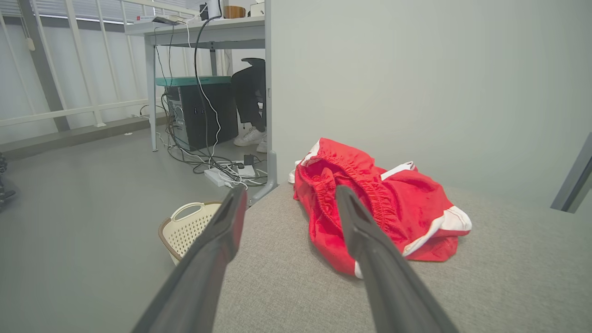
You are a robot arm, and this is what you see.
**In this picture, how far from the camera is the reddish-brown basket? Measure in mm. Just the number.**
not in the image

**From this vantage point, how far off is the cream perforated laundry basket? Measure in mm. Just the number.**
748

